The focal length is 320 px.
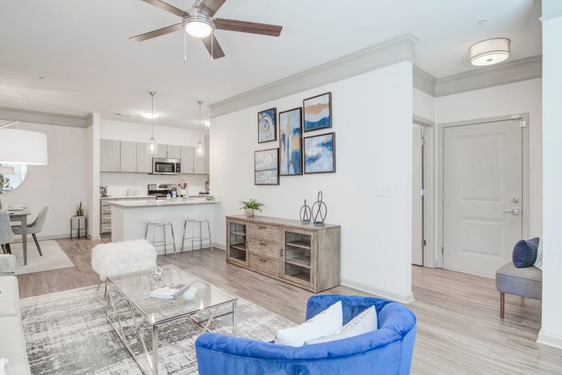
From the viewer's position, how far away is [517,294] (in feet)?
9.21

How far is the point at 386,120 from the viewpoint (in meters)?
3.46

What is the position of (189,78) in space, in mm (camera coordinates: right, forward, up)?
(-1324, 4617, 1571)

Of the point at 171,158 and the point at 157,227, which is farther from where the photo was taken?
the point at 171,158

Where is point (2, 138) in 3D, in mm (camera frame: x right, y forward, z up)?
(-2689, 3094, 478)

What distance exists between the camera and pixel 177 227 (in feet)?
18.7

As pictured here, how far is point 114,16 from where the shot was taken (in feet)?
9.52

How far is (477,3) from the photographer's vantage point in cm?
269

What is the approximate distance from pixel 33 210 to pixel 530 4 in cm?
859

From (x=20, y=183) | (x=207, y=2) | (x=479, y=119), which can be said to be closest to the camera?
(x=207, y=2)

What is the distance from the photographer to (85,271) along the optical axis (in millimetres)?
4422

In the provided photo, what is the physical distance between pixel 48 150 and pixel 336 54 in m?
6.39

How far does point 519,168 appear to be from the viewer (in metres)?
3.91

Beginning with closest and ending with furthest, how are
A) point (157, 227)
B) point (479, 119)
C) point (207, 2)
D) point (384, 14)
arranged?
point (207, 2) → point (384, 14) → point (479, 119) → point (157, 227)

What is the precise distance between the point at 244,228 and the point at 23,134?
2.78m

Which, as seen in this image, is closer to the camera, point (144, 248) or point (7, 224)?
point (144, 248)

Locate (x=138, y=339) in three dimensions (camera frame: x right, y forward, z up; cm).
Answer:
(-111, 249, -118)

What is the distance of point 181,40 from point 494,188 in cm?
419

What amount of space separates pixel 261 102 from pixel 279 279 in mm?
2733

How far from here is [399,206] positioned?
335 cm

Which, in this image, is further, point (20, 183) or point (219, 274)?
point (20, 183)

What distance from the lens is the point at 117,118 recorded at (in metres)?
7.32

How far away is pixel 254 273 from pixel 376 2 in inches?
134
